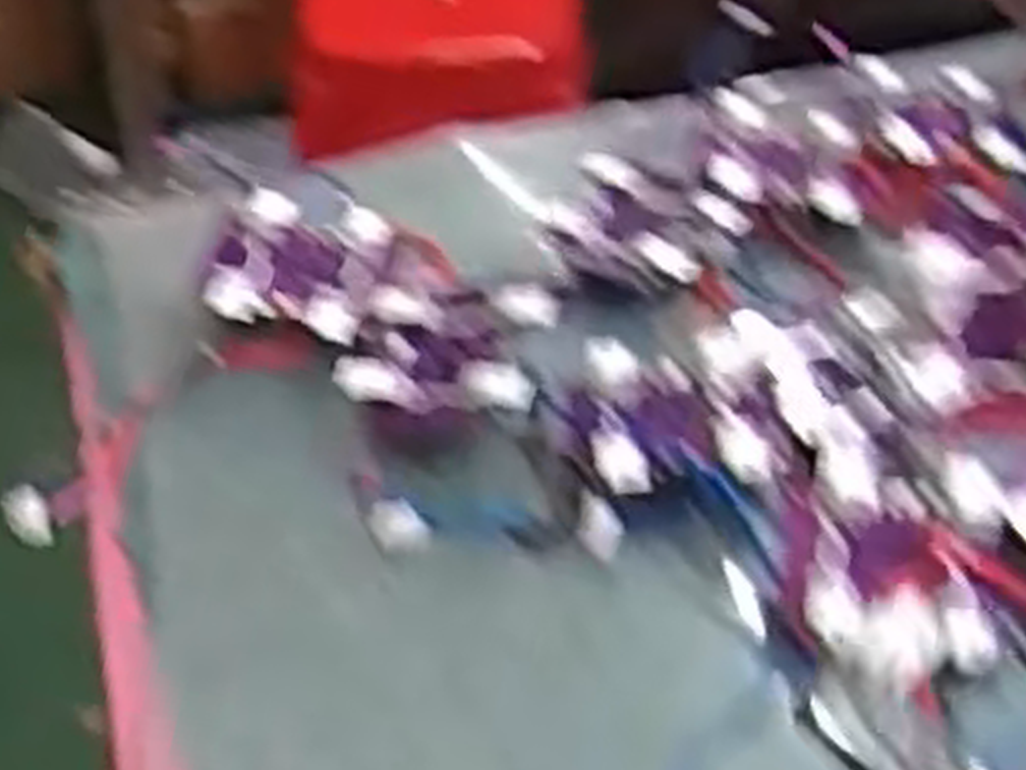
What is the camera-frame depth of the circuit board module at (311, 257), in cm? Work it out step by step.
Edge pixels: (213, 248), (381, 284)
Real size across the line of sight ≈ 8.7 cm
Apparent size = √((381 − 213)² + (284 − 248)²) = 172 px
Focal length ≈ 1600 px
Depth = focal length × real size / apparent size = 1600 × 8.7 / 172 = 80.9 cm
